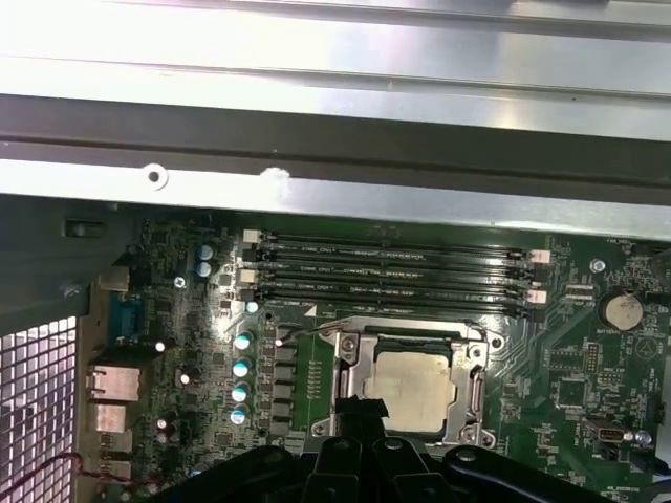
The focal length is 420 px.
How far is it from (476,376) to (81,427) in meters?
0.204

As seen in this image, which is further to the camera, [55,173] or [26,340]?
[26,340]

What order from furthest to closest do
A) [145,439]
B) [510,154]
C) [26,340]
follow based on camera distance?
[145,439] > [26,340] > [510,154]

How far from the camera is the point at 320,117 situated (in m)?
0.078

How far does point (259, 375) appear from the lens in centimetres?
23.4

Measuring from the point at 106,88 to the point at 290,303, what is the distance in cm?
17.3

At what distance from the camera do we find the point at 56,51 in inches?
9.66

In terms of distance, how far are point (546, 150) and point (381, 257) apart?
6.05 inches

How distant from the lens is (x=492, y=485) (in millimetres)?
100

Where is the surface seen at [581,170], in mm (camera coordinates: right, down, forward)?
(47, -17, 79)

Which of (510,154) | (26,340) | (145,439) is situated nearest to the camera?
(510,154)

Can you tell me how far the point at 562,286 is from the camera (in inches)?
9.12

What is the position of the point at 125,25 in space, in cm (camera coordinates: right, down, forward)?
(-12.6, -13.8, 24.6)

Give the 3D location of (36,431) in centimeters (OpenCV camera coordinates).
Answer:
(-12.6, 7.4, 17.3)

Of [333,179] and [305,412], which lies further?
[305,412]

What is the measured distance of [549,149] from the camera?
7.8cm

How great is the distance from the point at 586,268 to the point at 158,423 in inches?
9.93

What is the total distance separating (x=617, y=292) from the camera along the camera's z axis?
22.5cm

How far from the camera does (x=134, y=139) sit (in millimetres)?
79

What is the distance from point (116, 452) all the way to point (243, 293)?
0.112 metres

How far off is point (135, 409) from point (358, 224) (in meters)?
0.155

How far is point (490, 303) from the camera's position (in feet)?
0.754

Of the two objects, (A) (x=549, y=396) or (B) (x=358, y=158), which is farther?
(A) (x=549, y=396)
